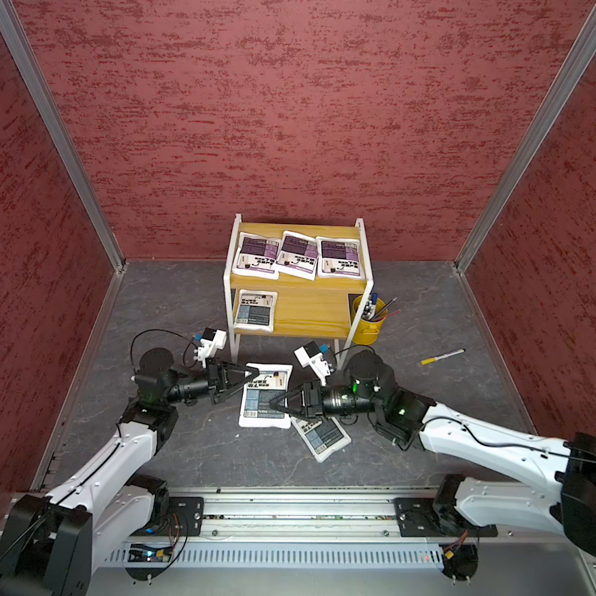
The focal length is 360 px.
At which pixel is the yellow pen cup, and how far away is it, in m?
(373, 310), 0.987 m
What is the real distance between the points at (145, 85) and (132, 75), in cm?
3.1
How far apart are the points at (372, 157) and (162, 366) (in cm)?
76.4
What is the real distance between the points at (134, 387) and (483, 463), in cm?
79.0
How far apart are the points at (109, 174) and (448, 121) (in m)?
0.915
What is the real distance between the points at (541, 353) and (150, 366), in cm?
93.3
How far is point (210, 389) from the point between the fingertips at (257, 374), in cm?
10.9
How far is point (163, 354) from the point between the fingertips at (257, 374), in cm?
19.2
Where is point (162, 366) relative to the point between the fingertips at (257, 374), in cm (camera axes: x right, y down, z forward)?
-15.8, -3.7, -10.8
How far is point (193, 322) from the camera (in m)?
1.074
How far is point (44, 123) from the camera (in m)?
0.877
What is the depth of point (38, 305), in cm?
86.0
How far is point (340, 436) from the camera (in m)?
0.856
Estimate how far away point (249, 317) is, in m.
0.875
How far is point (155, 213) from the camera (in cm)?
112.2
